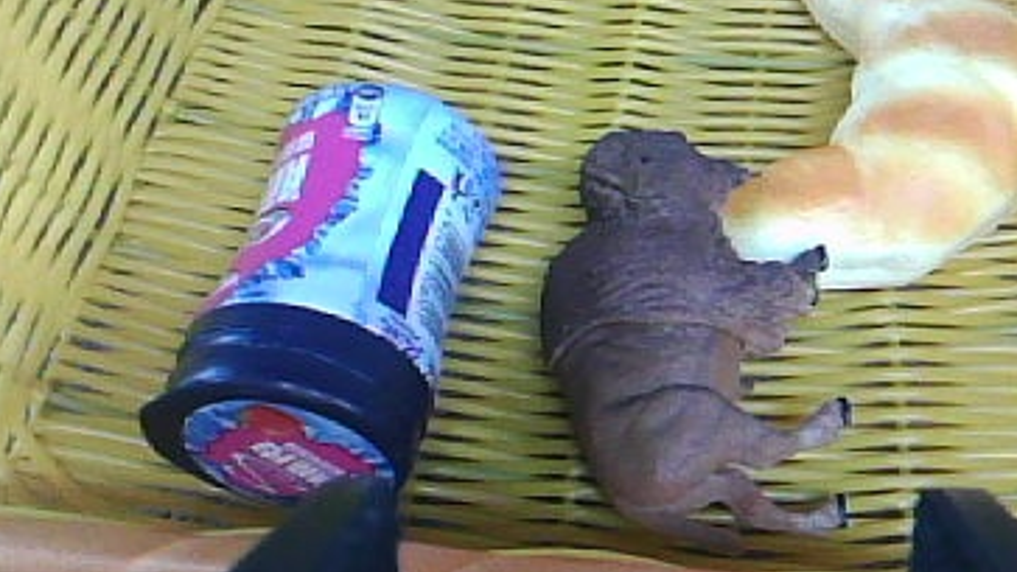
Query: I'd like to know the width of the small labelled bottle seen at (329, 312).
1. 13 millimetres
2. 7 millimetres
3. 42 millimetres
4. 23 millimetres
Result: 3. 42 millimetres
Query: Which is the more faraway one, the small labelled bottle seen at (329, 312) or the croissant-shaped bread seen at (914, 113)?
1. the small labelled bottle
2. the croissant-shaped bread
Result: 2. the croissant-shaped bread
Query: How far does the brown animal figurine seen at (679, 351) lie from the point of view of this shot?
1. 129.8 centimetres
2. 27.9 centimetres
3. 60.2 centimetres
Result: 2. 27.9 centimetres
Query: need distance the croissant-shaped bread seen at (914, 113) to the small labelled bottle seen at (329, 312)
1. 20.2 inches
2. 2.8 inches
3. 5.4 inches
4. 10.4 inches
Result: 3. 5.4 inches
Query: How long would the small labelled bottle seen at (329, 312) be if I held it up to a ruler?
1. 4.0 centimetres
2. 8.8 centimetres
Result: 2. 8.8 centimetres
